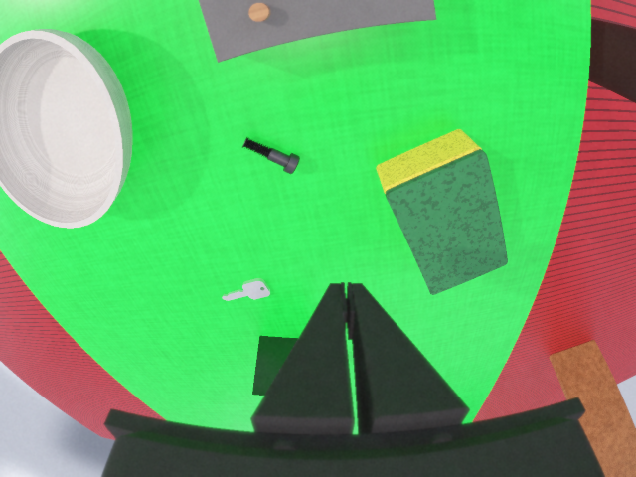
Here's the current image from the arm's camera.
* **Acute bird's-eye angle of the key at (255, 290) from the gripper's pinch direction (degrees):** 21
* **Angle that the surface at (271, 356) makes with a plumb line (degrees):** 0
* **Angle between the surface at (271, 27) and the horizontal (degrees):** 0
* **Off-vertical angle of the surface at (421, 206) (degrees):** 90
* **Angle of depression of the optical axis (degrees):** 52
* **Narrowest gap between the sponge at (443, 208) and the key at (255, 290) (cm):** 12
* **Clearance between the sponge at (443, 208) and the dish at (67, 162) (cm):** 15
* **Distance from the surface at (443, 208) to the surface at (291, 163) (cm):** 9
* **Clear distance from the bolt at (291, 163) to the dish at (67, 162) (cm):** 7
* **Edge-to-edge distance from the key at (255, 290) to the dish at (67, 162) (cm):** 12
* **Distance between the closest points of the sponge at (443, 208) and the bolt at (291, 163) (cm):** 5
